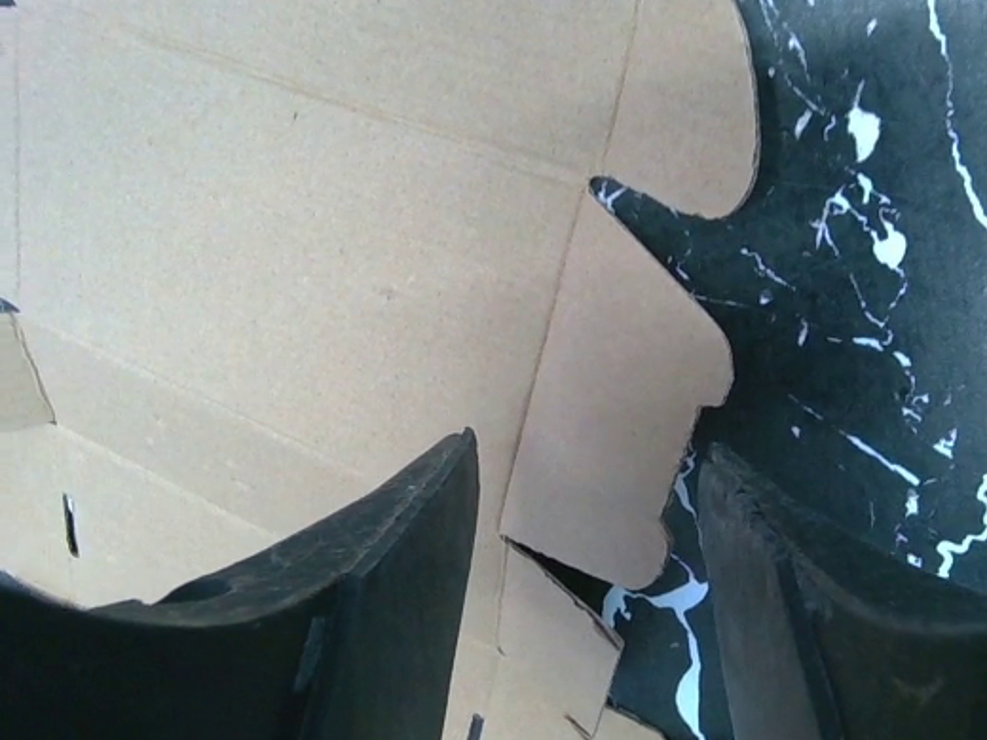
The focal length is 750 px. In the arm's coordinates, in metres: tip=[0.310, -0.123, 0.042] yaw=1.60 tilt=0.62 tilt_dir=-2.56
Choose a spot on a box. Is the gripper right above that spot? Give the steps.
Box: at (342, 228)
Spot straight below the gripper: (623, 414)
Gap right in the picture ≈ -0.072 m
Gap up in the picture ≈ 0.038 m
Picture right, in the arm's axes = (cos(yaw), sin(yaw)) = (cos(1.60), sin(1.60)) = (-0.029, 1.000)
Picture up, in the arm's axes = (-sin(yaw), cos(yaw)) = (-1.000, -0.029)
Move = gap right × picture right + gap up × picture up = -0.072 × (-0.029, 1.000) + 0.038 × (-1.000, -0.029) = (-0.036, -0.073) m
New position = tip + move = (0.310, -0.123) + (-0.036, -0.073) = (0.274, -0.196) m
Distance to move = √((-0.036)² + (-0.073)²) = 0.081 m
Lined up (within 0.02 m)? 0.081 ≥ 0.02, so no
